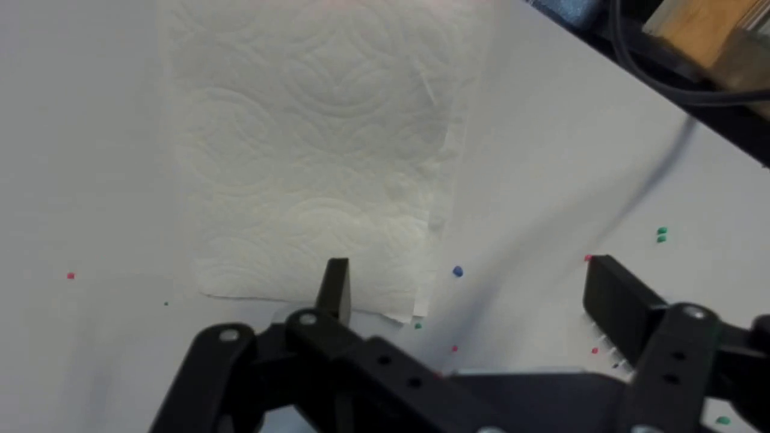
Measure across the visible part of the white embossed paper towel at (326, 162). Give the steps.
Real size ≈ 14.7 cm
Edges: (178, 162), (453, 162)
Size in pixels = 453 − 178 = 275 px
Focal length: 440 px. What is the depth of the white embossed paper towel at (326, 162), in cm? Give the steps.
Distance = focal length × real size ÷ size in pixels = 440 × 14.7 ÷ 275 = 23.5 cm
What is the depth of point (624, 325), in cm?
13.5
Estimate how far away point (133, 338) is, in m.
0.308
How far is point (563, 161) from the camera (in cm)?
22.6
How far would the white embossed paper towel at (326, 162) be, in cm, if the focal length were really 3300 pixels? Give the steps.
Distance = focal length × real size ÷ size in pixels = 3300 × 14.7 ÷ 275 = 176.4 cm
